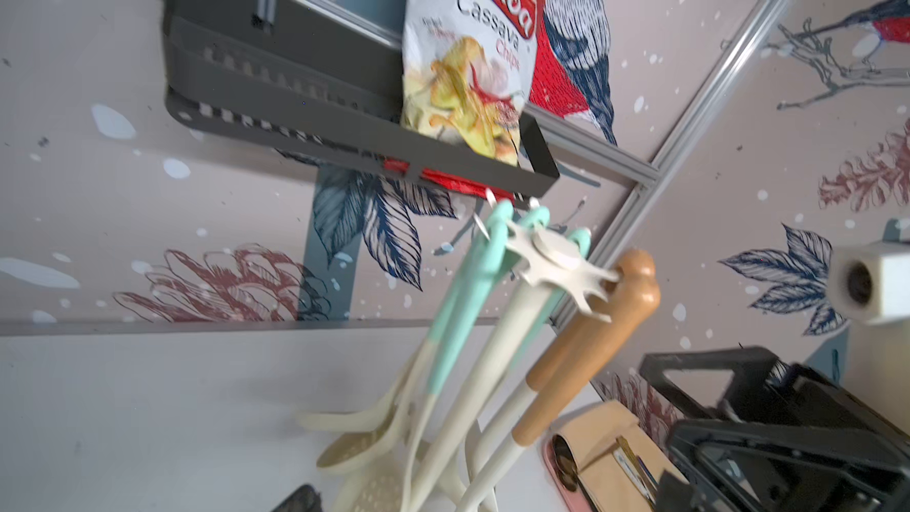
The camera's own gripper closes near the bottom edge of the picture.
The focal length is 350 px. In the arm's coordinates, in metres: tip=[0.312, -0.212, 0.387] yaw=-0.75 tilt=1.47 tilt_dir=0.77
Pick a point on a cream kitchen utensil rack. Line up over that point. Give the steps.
Cream kitchen utensil rack: at (554, 267)
Spot straight below the gripper: below the image
Gap right in the image ~ 0.024 m
Gap up in the image ~ 0.100 m
Image right, in the arm's axes = (cos(yaw), sin(yaw)) = (cos(-0.75), sin(-0.75)) = (0.732, -0.682)
Image up, in the arm's axes = (-sin(yaw), cos(yaw)) = (0.682, 0.732)
Move = gap right * image right + gap up * image up = 0.024 * (0.732, -0.682) + 0.100 * (0.682, 0.732) = (0.086, 0.057) m
Target = tip + move = (0.312, -0.212) + (0.086, 0.057) = (0.398, -0.155) m
Length of the move = sqrt(0.086**2 + 0.057**2) = 0.103 m
Already lined up (within 0.02 m)? 0.103 >= 0.02, so no
